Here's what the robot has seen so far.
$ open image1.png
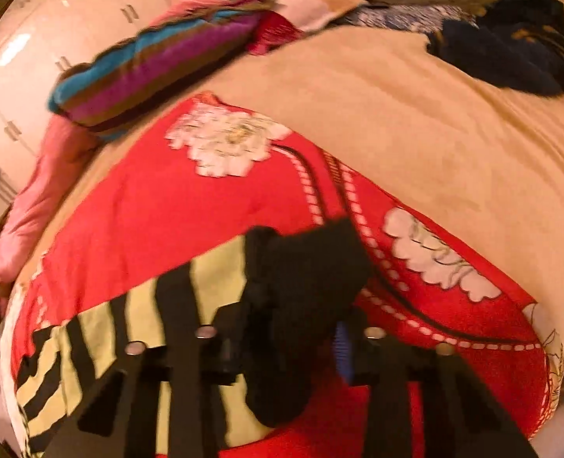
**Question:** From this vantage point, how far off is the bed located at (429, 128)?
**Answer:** Close to 0.179 m.

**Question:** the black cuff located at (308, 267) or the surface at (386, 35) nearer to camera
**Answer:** the black cuff located at (308, 267)

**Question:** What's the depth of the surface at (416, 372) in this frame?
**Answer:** Close to 0.062 m.

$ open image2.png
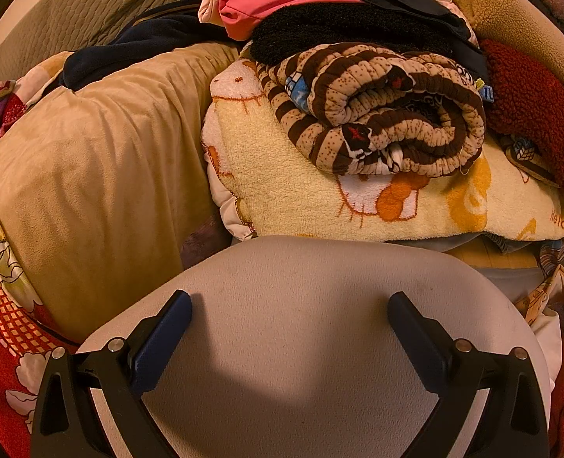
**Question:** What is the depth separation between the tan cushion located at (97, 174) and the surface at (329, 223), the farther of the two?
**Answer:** Just about 0.059 m.

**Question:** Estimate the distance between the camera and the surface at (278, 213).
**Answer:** Roughly 0.207 m.

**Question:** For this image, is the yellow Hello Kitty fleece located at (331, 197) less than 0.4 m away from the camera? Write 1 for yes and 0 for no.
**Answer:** 1

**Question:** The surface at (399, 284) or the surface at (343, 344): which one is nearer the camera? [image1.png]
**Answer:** Should be the surface at (343, 344).

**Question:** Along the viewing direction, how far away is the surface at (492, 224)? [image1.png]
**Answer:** About 0.118 m.

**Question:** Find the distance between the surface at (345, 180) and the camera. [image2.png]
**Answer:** It's about 0.190 m away.

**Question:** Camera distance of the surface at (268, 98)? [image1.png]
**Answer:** 0.293 m.

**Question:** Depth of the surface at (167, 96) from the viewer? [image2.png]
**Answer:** 0.202 m or so.

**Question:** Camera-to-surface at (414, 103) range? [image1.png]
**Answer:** 0.203 m, roughly.

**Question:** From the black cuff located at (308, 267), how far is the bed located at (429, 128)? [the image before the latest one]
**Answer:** The distance is about 0.186 m.

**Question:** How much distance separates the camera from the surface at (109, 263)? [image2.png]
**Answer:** The depth is 0.148 m.

